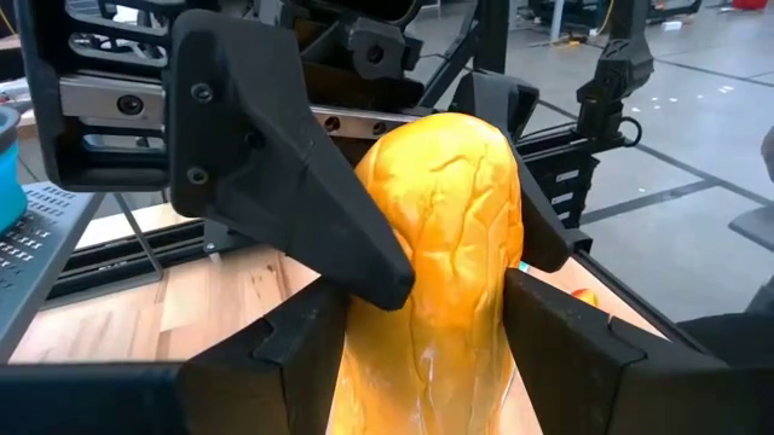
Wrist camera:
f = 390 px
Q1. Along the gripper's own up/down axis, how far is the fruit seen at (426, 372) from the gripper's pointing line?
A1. Down: 1.3 cm

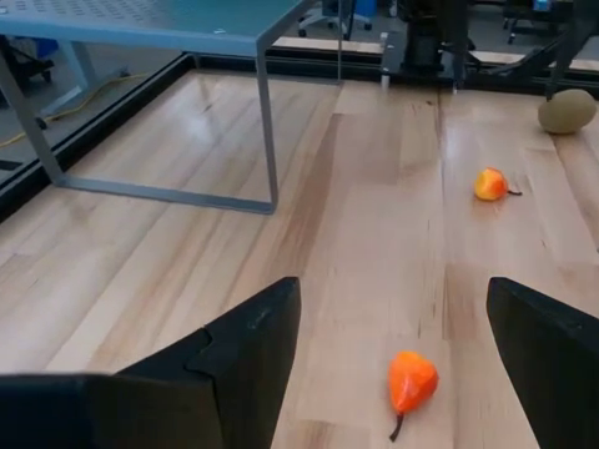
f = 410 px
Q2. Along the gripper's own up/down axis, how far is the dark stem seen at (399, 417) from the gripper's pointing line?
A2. Down: 12.9 cm

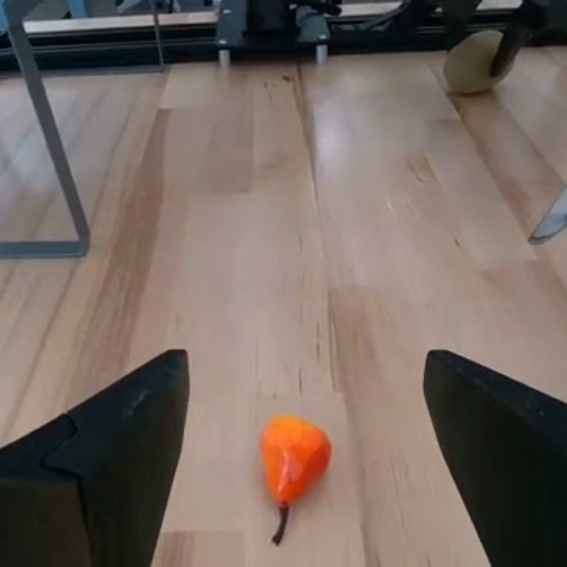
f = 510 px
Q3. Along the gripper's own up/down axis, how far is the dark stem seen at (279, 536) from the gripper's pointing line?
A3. Down: 10.8 cm

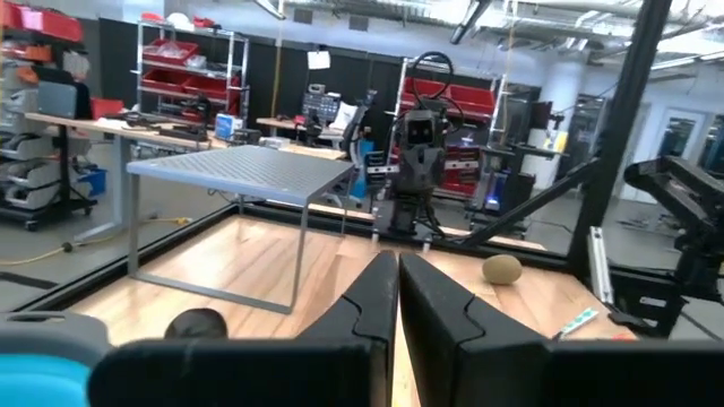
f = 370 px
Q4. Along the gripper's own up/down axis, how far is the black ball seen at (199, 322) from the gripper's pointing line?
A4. Down: 16.2 cm

